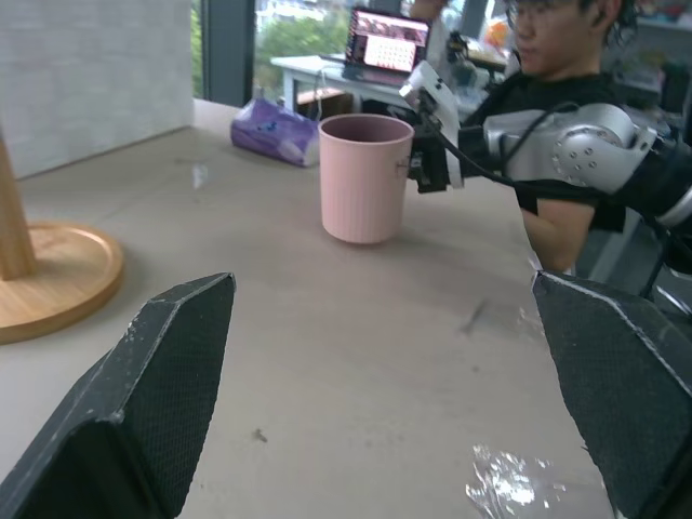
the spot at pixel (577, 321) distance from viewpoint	3 in
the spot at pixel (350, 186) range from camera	15 in
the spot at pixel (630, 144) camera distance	13 in
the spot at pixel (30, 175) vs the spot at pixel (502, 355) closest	the spot at pixel (502, 355)
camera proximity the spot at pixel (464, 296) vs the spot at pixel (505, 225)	the spot at pixel (464, 296)
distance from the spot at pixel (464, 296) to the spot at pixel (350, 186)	5 in
